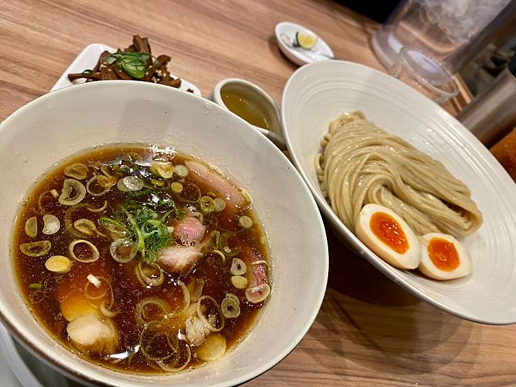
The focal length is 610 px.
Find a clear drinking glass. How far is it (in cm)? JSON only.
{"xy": [424, 75], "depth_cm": 72.4}
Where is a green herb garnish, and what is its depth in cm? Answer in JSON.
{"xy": [146, 227], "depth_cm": 38.8}
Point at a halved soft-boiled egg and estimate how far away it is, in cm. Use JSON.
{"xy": [388, 236], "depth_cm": 45.0}
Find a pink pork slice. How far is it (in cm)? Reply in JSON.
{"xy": [215, 183], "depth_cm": 43.2}
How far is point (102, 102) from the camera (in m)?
0.390
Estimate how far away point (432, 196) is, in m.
0.523
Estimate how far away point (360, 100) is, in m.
0.575
